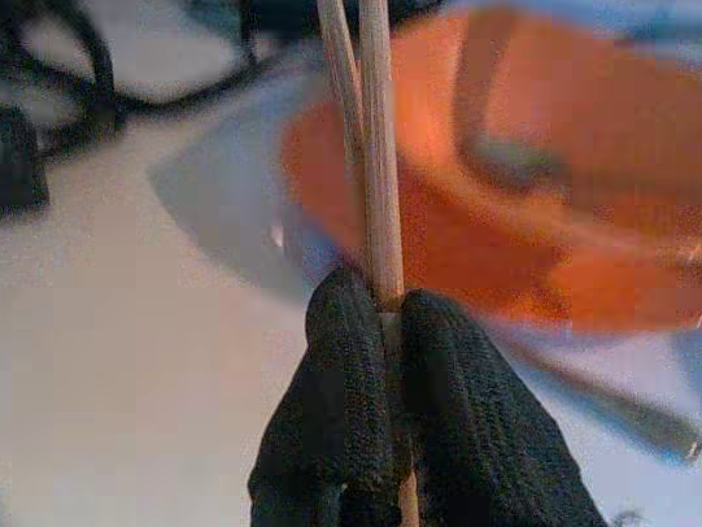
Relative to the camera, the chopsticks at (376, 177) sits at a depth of 10.0cm.
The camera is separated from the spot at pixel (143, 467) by 17.1cm.
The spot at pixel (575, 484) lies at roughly 5.8cm from the camera.
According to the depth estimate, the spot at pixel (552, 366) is 21.5cm from the camera.
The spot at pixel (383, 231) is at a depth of 9.8cm.
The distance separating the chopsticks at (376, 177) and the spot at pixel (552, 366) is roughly 15.1cm.
